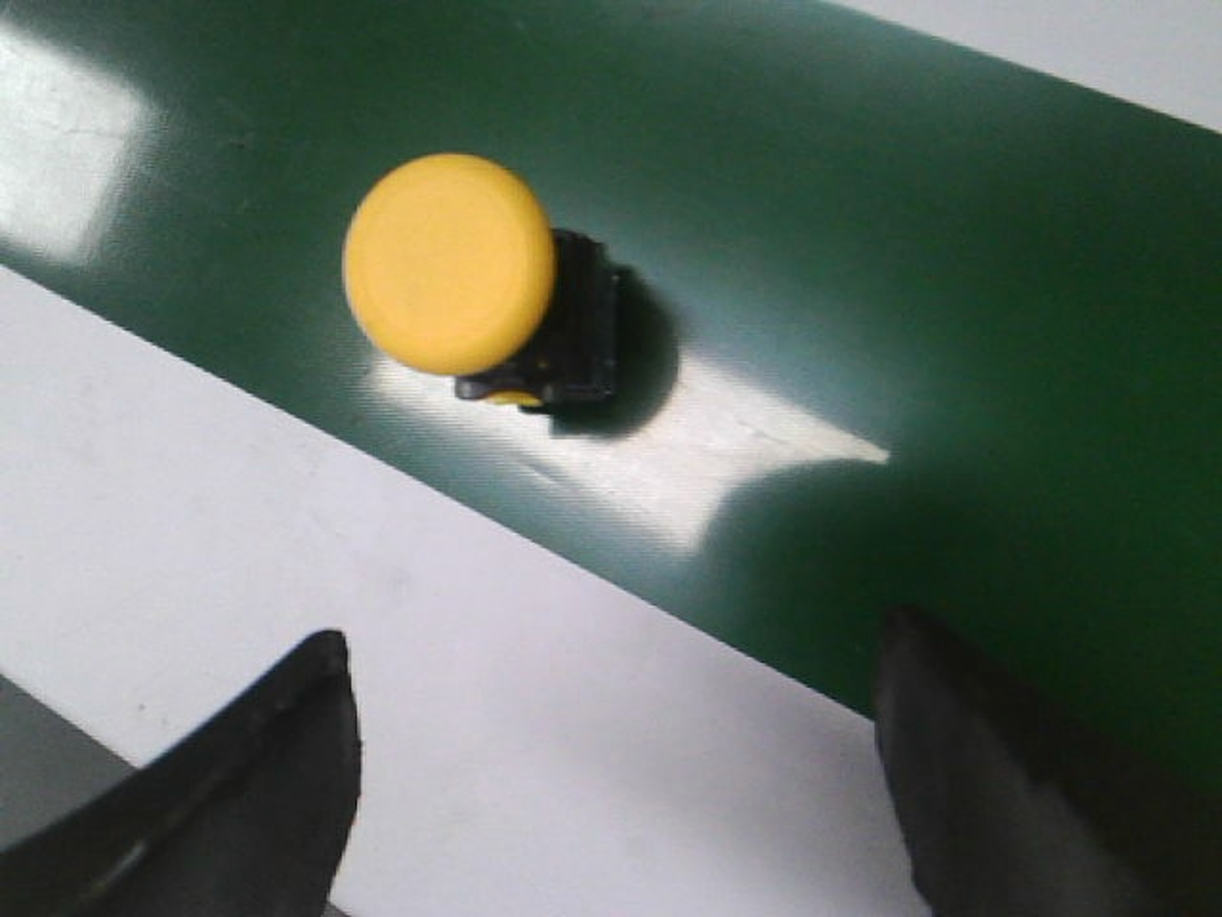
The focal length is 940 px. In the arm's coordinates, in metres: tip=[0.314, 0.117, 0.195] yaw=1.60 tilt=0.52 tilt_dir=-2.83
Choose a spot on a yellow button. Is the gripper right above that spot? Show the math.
Yellow button: at (447, 247)
Spot straight below the gripper: (701, 634)
Gap right in the picture ~ -0.032 m
Gap up in the picture ~ 0.069 m
Picture right, in the arm's axes = (cos(yaw), sin(yaw)) = (cos(1.60), sin(1.60)) = (-0.029, 1.000)
Picture up, in the arm's axes = (-sin(yaw), cos(yaw)) = (-1.000, -0.029)
Move = gap right * picture right + gap up * picture up = -0.032 * (-0.029, 1.000) + 0.069 * (-1.000, -0.029) = (-0.068, -0.034) m
Goal = tip + move = (0.314, 0.117) + (-0.068, -0.034) = (0.246, 0.083) m
Distance to move = sqrt((-0.068)**2 + (-0.034)**2) = 0.076 m
Lined up (within 0.02 m)? 0.076 >= 0.02, so no
